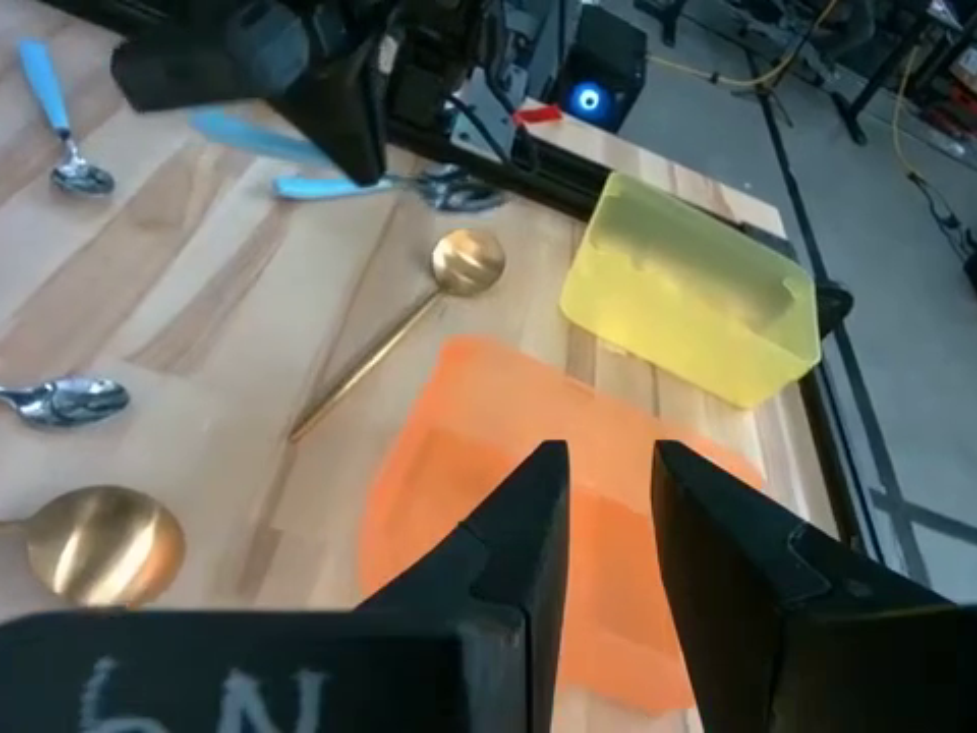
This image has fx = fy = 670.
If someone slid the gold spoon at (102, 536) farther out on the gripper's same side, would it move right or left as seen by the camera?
Left
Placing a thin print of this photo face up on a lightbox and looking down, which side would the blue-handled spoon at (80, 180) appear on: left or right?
Left
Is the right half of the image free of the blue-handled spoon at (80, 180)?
Yes
